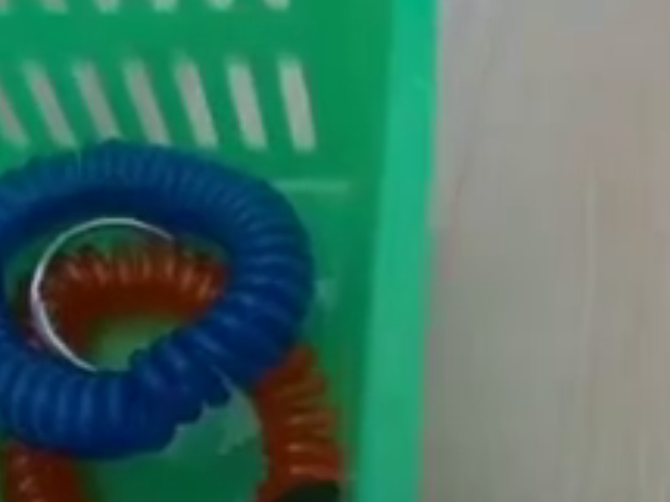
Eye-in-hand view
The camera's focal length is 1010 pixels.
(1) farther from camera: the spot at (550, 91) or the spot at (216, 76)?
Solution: The more distant is the spot at (550, 91).
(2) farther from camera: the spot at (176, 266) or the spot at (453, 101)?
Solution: The more distant is the spot at (453, 101).
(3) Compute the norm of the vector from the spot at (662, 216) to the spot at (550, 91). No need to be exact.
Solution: Straight line: 0.03 meters.
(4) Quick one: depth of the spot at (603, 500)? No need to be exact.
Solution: Close to 0.13 meters.
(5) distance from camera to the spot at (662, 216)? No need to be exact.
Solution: The camera is 0.14 meters from the spot at (662, 216).
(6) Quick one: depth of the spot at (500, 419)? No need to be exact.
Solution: Estimated at 0.13 meters.
